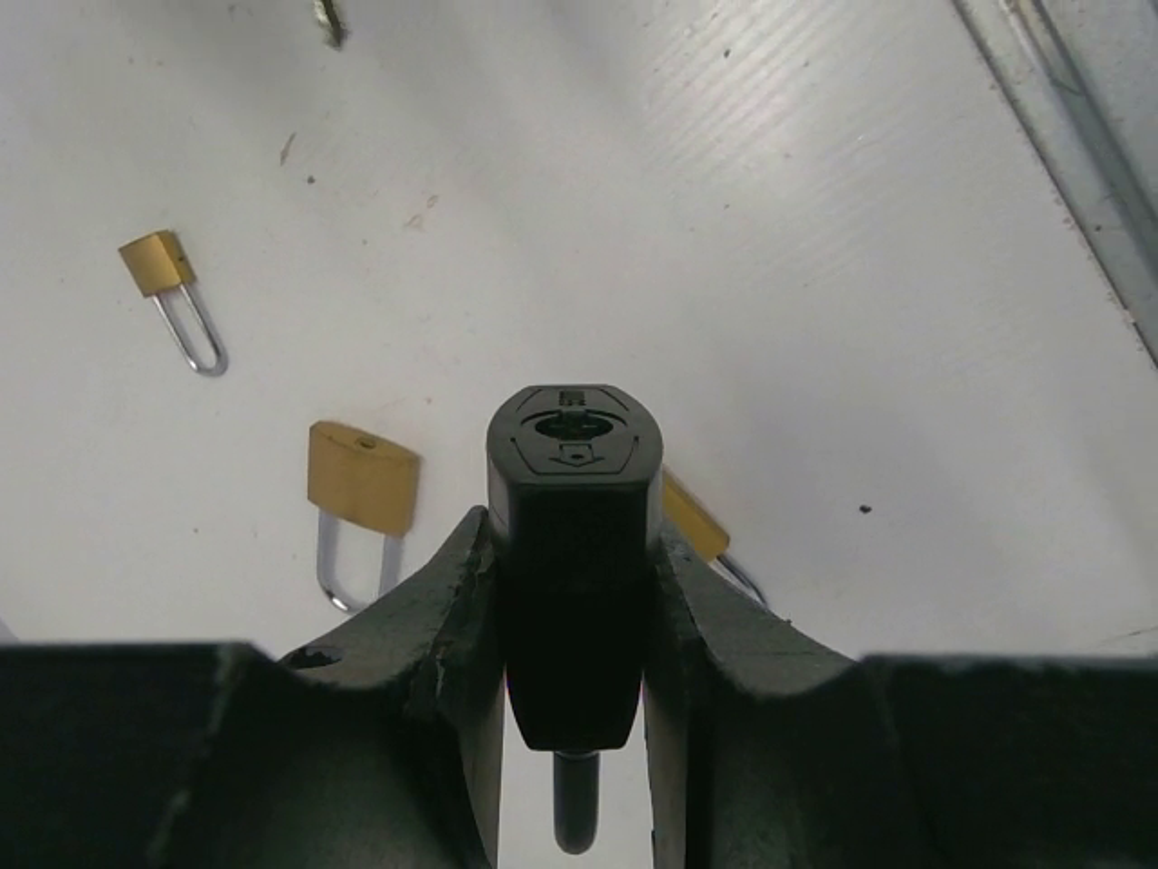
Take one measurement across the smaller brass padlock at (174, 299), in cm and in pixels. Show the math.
Actual size ~ 7.3 cm
Opposite edges: (144, 238), (213, 375)
Size in pixels = sqrt((213 - 144)**2 + (375 - 238)**2) = 153 px
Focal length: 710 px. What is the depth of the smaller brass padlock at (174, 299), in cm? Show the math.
Distance from the camera = focal length * actual size / size in pixels = 710 * 7.3 / 153 = 33.9 cm
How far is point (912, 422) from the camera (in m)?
0.274
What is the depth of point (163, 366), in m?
0.384
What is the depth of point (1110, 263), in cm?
23.6
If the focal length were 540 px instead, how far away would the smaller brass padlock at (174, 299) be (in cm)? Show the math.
Distance from the camera = focal length * actual size / size in pixels = 540 * 7.3 / 153 = 25.8 cm
